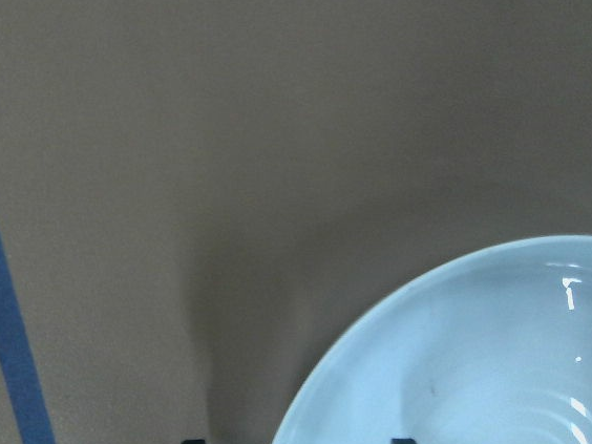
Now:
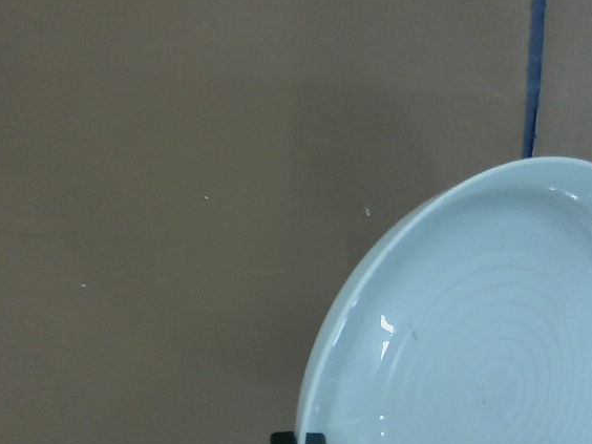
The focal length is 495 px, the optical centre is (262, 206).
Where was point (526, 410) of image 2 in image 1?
out of view
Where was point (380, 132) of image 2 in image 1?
out of view
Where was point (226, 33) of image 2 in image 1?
out of view
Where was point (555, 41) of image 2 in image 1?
out of view
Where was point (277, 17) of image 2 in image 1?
out of view
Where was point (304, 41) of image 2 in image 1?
out of view
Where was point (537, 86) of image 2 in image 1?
out of view
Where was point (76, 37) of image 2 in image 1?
out of view
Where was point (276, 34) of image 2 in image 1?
out of view
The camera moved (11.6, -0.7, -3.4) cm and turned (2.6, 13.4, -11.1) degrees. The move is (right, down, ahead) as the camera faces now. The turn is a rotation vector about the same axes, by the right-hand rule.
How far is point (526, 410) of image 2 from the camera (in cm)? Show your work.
Same point in image 1: out of view, so can't triangulate
Estimated depth: about 18.4 cm
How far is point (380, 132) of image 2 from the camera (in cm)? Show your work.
Same point in image 1: out of view, so can't triangulate
Estimated depth: about 25.2 cm
